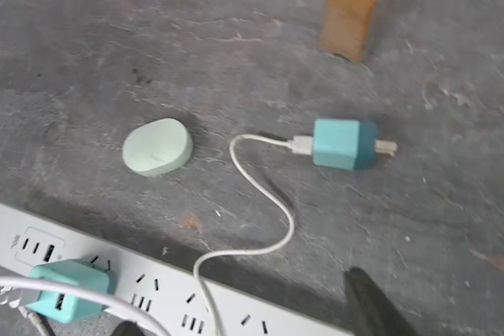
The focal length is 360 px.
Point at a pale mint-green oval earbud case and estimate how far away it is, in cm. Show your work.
Location: (158, 147)
Edge pixels: (122, 160), (191, 135)
Apparent size = sqrt((191 - 122)^2 + (160 - 135)^2) = 73 px
True size: about 6.4 cm
Depth = focal length * true size / apparent size = 360 * 6.4 / 73 = 31.6 cm
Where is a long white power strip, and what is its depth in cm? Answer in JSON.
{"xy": [183, 302], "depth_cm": 26.5}
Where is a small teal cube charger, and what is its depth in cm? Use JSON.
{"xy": [344, 144], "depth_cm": 29.1}
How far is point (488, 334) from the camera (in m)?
0.269
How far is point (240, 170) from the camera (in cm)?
33.6
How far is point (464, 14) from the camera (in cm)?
39.4
